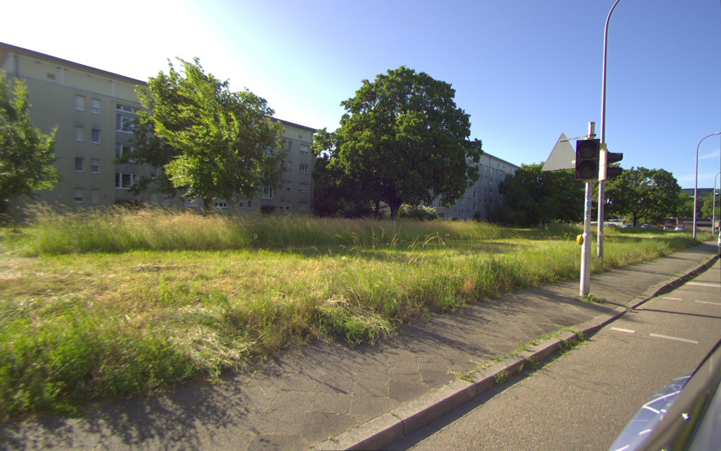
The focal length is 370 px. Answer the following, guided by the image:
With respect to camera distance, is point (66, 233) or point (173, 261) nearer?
point (173, 261)

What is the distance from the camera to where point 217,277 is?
6420mm

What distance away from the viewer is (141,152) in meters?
27.9

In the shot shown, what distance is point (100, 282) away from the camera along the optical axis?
18.0ft

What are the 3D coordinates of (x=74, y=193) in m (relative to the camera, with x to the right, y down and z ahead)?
(-25.05, -2.40, 33.19)

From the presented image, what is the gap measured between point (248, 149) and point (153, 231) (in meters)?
18.7

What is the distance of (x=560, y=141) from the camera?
7858 mm

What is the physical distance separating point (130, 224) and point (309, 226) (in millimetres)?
6225

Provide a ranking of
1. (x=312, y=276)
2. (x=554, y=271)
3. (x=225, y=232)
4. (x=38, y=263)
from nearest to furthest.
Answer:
1. (x=312, y=276)
2. (x=38, y=263)
3. (x=554, y=271)
4. (x=225, y=232)

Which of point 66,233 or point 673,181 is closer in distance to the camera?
point 66,233

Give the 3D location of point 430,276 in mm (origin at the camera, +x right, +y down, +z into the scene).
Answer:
(1368, 975, 6803)

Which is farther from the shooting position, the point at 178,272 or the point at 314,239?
the point at 314,239

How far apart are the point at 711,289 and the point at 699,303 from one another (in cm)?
230

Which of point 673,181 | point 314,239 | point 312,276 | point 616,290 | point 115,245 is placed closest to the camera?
point 312,276

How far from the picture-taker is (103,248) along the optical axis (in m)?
9.50

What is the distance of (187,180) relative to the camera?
46.3ft

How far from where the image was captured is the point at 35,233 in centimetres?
901

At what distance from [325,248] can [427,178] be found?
22.3m

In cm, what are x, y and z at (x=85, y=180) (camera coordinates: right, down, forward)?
(-2447, -353, 3375)

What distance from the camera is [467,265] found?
310 inches

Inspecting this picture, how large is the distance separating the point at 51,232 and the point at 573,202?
8861 centimetres

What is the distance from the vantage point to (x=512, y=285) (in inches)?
301

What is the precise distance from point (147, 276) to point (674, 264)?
53.3 feet
